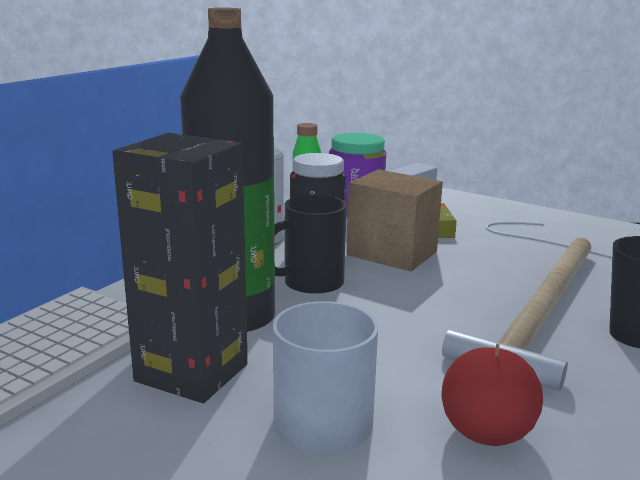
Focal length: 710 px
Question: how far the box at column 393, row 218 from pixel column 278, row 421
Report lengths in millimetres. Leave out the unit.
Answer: 366

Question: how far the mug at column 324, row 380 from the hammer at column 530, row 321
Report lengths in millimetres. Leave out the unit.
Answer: 275

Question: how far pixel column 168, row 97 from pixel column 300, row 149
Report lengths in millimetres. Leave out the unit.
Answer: 384

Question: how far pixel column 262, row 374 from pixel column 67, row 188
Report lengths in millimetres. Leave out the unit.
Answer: 638

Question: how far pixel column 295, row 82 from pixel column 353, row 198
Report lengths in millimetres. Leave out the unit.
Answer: 2653

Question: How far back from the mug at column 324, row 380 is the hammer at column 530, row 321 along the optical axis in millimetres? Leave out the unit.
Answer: 182

